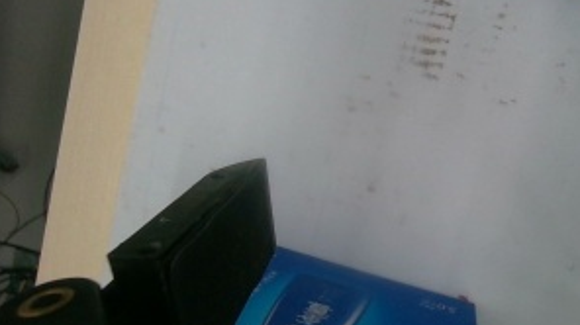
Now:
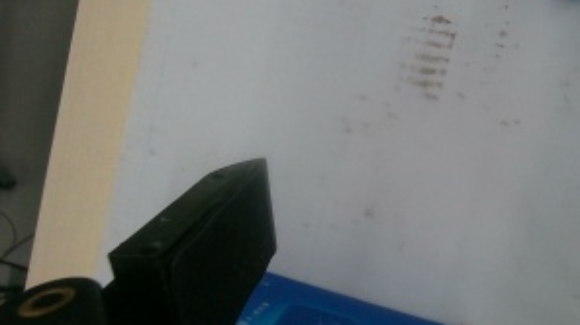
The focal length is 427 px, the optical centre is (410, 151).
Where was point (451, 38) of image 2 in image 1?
[451, 20]
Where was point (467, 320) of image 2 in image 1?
[465, 290]
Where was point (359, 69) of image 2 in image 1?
[362, 50]
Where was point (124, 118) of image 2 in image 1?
[134, 97]
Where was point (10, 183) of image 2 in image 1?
[12, 166]
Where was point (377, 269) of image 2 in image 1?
[379, 241]
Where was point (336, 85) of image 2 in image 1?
[340, 65]
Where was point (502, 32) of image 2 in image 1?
[500, 14]
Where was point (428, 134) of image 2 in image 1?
[428, 112]
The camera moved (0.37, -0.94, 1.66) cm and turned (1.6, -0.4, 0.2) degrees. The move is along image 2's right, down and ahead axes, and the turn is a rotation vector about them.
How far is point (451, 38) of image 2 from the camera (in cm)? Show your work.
In image 1: (451, 20)
Lens distortion: small
Corrected for the turn = (451, 20) rotated by (-1.6, 0.4, -0.2) degrees = (453, 33)
Shift in y = 33 - 38 = -5 px, too small to triangulate
Estimated depth ≈ 36.8 cm
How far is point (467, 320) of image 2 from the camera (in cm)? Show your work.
In image 1: (465, 290)
Lens distortion: small
Corrected for the turn = (465, 290) rotated by (-1.6, 0.4, -0.2) degrees = (469, 303)
Shift in y = 303 - 320 = -17 px
Pixels from centre = 303 - 151 = 152 px
Depth = (focal length * move down - pixels from centre * move ahead) / shift = (427 * (-0.94) - 152 * 1.66) / (-17) = (-401.38 - 252.32) / (-17) = -653.7 / (-17) = 38.5 cm
